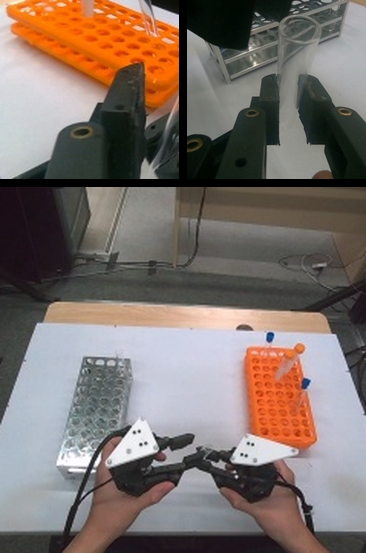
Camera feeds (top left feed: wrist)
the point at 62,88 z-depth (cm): 34
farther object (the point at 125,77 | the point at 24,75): point at 24,75
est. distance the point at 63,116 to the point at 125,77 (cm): 21
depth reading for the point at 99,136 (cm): 7
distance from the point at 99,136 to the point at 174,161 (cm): 6
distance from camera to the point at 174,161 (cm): 12
